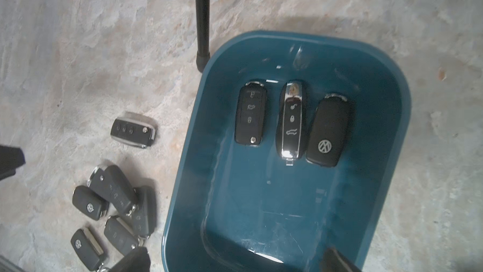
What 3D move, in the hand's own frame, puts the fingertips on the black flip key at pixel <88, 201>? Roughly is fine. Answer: left 9 inches, down 4 inches, forward 6 inches
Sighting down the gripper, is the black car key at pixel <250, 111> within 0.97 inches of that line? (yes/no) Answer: no
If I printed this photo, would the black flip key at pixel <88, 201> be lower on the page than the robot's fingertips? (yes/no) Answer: no
